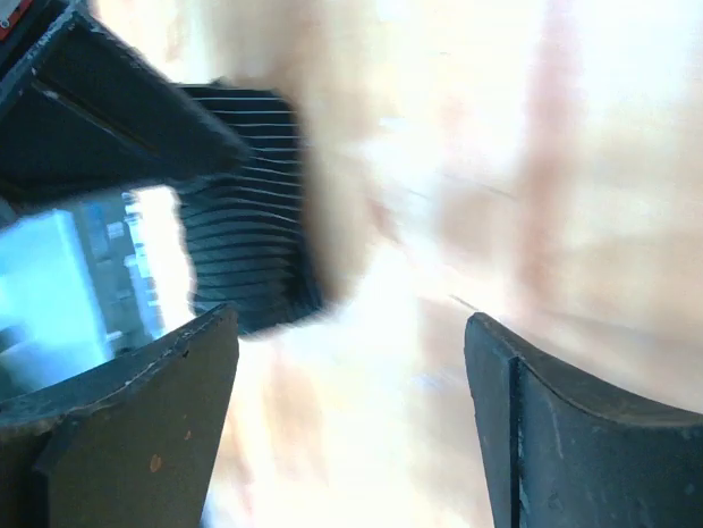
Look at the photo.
**Question:** Which one is farther, camera-wise: pixel (394,493) or pixel (687,70)? Reply in plain English.
**Answer:** Pixel (394,493) lies farther out.

**Question:** distance camera pixel (143,216)
I need it in centimetres. Reply in plain English.
**Answer:** I'd estimate 32.8 centimeters.

**Question:** Along the viewing direction, how far away is pixel (31,91), in centimetres? Reply in plain English.
**Answer:** Close to 13.9 centimeters.

